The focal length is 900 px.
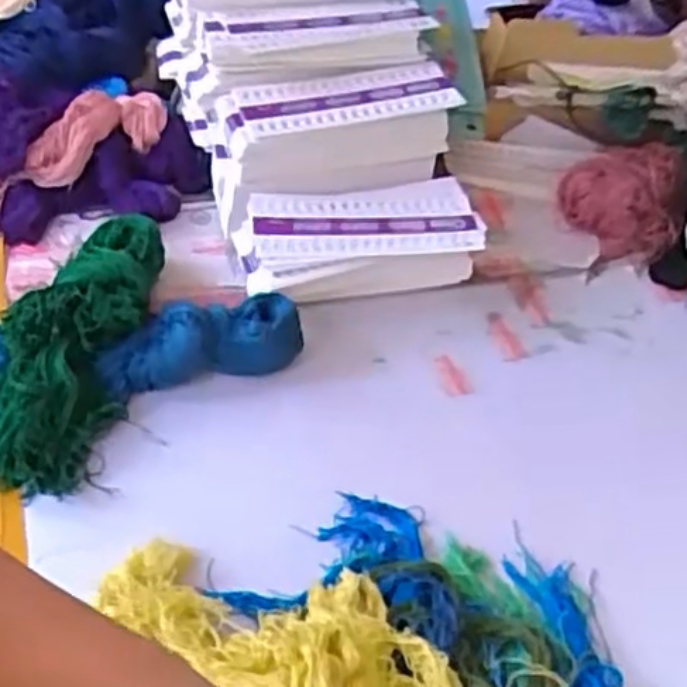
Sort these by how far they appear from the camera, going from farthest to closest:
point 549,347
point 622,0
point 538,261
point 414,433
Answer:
point 622,0 > point 538,261 > point 549,347 > point 414,433

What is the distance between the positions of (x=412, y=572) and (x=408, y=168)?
50.4 cm

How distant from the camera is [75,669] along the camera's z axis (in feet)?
1.046

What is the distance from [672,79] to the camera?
127.4 centimetres

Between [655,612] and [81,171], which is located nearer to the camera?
[655,612]

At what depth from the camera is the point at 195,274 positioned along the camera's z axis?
3.328 ft

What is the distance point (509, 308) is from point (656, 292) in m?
0.180

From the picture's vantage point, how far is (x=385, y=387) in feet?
3.160

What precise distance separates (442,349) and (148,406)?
13.32 inches

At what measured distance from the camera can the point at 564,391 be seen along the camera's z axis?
99.9cm

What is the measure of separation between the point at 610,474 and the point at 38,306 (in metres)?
0.577

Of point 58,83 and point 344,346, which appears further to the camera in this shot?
point 58,83

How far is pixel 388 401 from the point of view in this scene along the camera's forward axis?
94.9 cm

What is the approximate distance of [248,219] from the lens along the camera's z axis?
3.176 ft

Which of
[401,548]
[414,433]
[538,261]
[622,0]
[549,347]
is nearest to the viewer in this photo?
[401,548]

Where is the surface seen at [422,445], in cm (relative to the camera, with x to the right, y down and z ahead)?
(7.5, 10.1, 91.4)

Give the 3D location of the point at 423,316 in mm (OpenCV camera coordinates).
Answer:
(87, -30, 1039)

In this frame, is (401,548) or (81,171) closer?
(401,548)

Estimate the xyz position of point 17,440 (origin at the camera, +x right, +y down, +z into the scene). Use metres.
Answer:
(-0.294, 0.089, 0.780)

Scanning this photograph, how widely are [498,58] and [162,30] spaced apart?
47.0 centimetres

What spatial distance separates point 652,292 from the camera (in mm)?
1137

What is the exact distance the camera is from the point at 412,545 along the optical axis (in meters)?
0.824

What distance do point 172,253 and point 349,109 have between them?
0.259 meters
